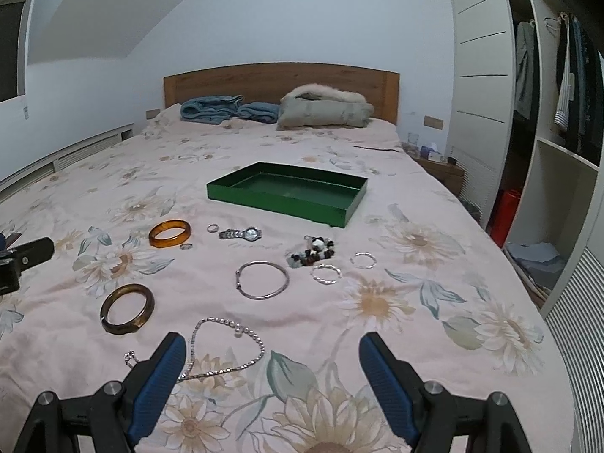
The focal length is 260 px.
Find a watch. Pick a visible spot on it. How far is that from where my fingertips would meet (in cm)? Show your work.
Where the fingertips would meet: pixel (275, 334), depth ≈ 12.9 cm
Watch: pixel (241, 232), depth ≈ 41.2 cm
Ahead = object depth − fingertip depth = 41.2 − 12.9 = 28.3 cm
Right of the fingertips ≈ -5.2 cm
Down from the fingertips ≈ -8.5 cm
Total distance = √(ahead² + right² + down²) = √(28.3² + (-5.2)² + (-8.5)²) = 30.0 cm
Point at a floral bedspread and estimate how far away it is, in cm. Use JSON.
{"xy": [382, 240], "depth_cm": 39.0}
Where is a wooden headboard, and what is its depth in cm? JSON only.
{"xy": [280, 79], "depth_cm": 153.7}
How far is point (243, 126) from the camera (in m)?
1.44
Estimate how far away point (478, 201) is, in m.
1.19
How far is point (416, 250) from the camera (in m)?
0.36
